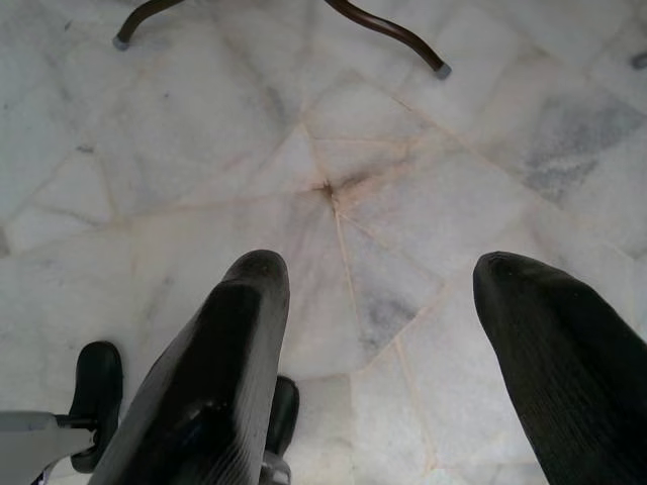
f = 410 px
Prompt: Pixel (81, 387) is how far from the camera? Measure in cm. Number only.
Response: 63.7

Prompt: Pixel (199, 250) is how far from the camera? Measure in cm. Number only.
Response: 71.7

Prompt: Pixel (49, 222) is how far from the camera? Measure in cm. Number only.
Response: 73.7

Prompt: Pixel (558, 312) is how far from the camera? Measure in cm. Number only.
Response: 6.7

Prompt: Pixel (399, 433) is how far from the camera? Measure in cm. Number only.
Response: 64.6

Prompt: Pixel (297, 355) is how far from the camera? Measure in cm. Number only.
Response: 67.5

